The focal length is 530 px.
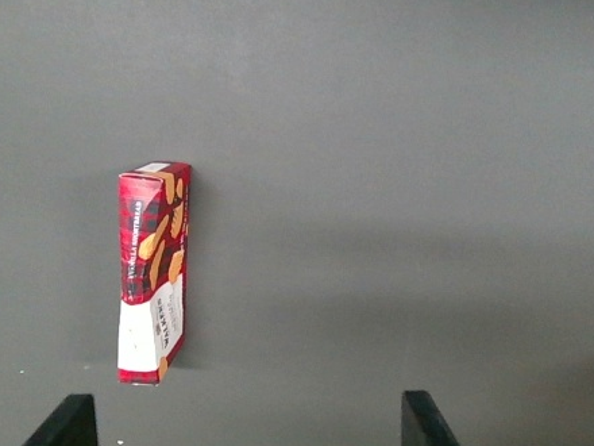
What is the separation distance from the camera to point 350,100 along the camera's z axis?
516 mm

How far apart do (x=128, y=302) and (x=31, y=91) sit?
23.0cm

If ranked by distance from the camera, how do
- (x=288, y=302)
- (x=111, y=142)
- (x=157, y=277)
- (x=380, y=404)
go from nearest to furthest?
(x=157, y=277) → (x=111, y=142) → (x=288, y=302) → (x=380, y=404)

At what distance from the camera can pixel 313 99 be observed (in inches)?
20.25

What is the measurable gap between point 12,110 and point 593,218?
0.600 m

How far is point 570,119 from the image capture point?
0.524m

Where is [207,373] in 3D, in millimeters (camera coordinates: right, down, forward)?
(-102, 170, 586)

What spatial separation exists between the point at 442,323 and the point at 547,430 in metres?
0.192

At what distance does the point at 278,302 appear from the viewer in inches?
22.31

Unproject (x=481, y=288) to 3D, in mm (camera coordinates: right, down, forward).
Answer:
(198, 71, 568)

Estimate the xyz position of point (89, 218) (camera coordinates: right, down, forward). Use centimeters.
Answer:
(-21.5, -0.5, 53.5)

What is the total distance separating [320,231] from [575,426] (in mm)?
384

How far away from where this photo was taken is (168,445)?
0.608m

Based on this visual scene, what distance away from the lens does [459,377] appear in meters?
0.596

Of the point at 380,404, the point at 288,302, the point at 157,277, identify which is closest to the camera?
the point at 157,277

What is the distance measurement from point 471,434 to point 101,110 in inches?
22.49

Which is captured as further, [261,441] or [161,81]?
[261,441]

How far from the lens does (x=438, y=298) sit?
57.0 cm

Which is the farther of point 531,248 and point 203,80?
point 531,248

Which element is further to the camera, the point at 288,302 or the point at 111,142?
the point at 288,302

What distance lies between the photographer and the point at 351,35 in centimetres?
50.1

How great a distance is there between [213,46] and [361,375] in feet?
1.260

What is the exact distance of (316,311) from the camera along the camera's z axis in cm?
57.1
